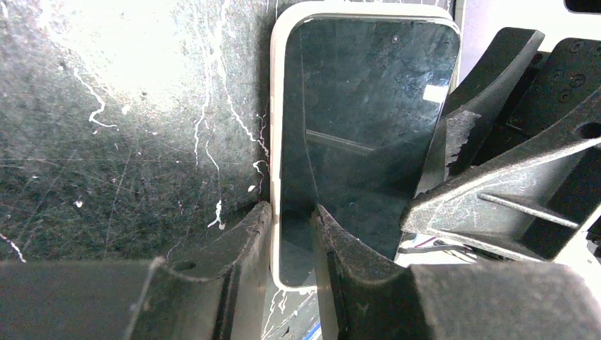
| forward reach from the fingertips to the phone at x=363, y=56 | 3 centimeters. |
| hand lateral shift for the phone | Right 3 centimeters. |
